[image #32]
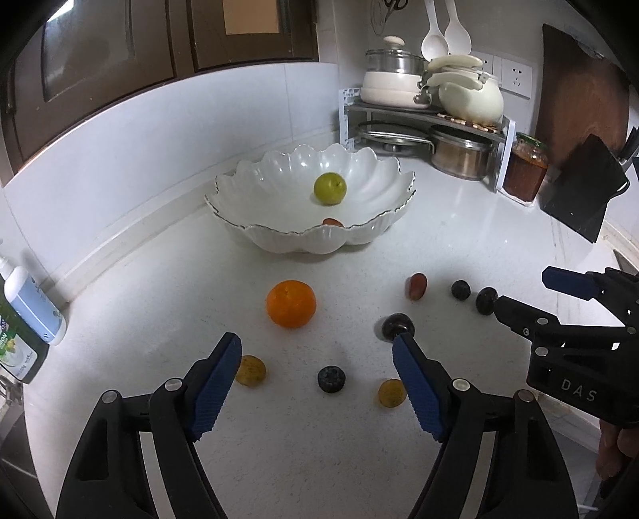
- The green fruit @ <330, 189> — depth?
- Approximately 351 mm.
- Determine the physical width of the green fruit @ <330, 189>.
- Around 50 mm, I'd say.
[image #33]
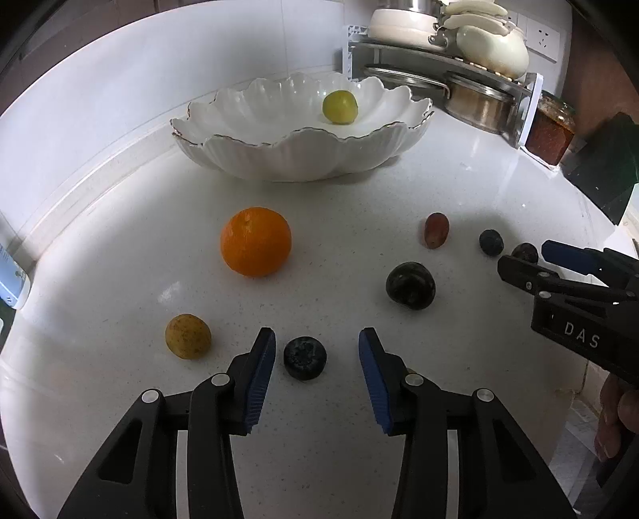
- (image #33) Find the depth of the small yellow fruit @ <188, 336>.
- Depth: 112 mm.
